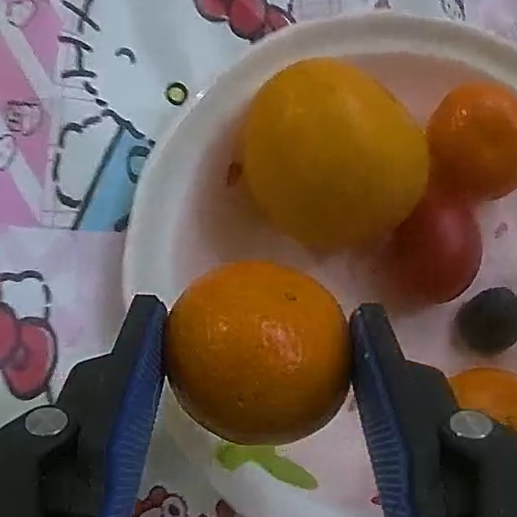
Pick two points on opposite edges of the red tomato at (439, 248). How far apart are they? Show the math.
Physical span: about 3.5 cm
Edge pixels: (405, 290), (471, 210)
Span in pixels = sqrt((471 - 405)^2 + (290 - 210)^2) = 104 px
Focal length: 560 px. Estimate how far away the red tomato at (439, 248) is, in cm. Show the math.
Depth = focal length * physical span / span in pixels = 560 * 3.5 / 104 = 18.8 cm
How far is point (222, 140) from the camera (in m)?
0.192
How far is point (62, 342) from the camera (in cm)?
16.1
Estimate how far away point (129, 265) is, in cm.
16.5
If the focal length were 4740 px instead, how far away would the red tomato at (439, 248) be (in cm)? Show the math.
Depth = focal length * physical span / span in pixels = 4740 * 3.5 / 104 = 159.5 cm
